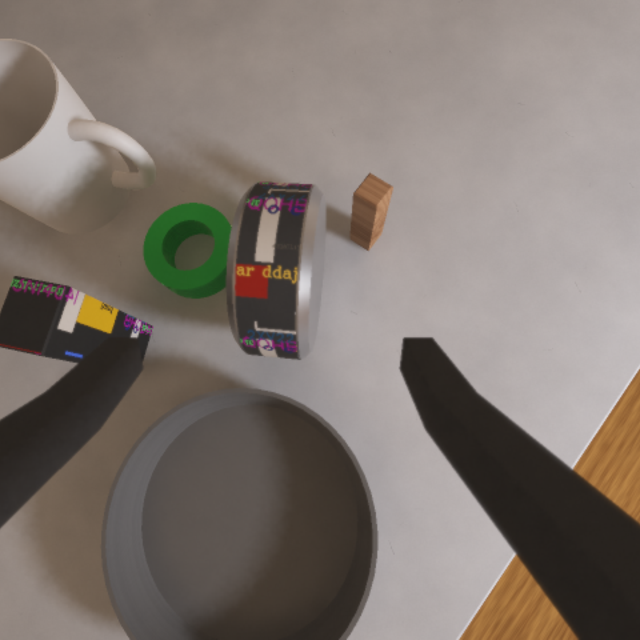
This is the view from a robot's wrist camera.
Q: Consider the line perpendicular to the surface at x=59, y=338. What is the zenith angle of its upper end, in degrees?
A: ~90°.
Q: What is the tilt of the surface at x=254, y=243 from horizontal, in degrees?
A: ~4°.
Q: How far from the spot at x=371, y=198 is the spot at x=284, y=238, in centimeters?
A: ~6cm.
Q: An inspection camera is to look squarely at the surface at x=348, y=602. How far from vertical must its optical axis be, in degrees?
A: ~77°.
